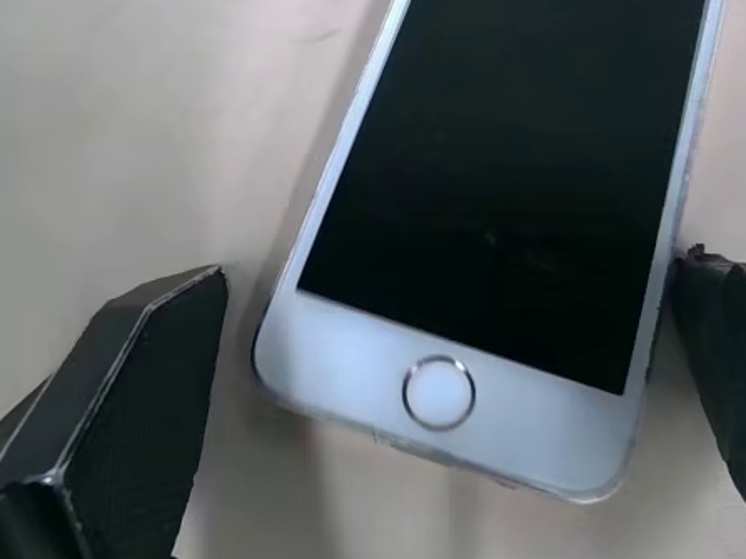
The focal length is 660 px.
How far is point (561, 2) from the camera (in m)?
0.108
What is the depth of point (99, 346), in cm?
6.7
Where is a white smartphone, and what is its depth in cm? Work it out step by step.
Location: (464, 309)
Edge pixels: (355, 92), (681, 195)
Span in pixels = √((681 − 355)² + (195 − 92)²) = 342 px
Real span ≈ 5.1 cm
Distance from the camera = focal length × real span / span in pixels = 660 × 5.1 / 342 = 9.8 cm
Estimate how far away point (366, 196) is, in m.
0.097
